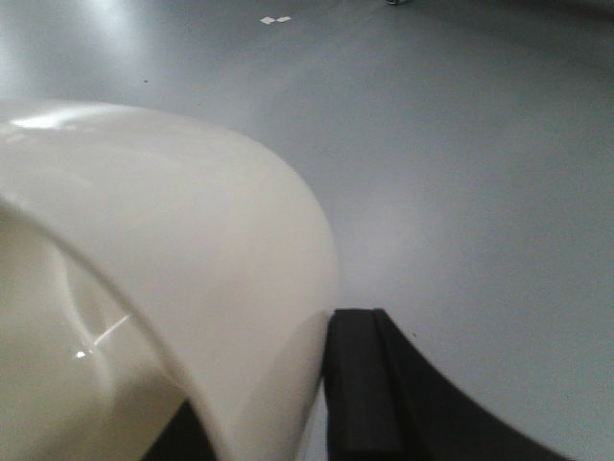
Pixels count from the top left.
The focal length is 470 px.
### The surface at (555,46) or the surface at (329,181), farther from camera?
surface at (555,46)

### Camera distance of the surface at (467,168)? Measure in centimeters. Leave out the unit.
144.0

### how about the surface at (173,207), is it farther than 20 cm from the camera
No.

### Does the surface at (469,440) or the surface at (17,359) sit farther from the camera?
surface at (17,359)

